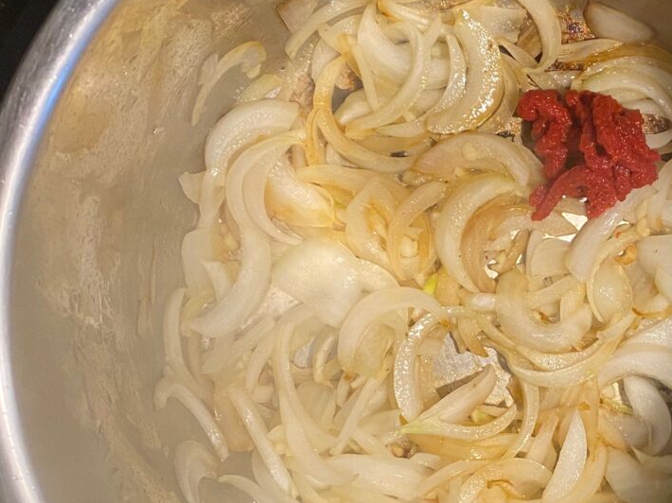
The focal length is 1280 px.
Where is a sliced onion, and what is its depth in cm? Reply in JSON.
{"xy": [481, 159], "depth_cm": 45.8}
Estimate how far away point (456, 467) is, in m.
0.445
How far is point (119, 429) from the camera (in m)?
0.401
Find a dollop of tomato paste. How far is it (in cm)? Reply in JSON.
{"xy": [586, 149], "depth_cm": 44.3}
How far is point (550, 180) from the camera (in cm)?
45.2
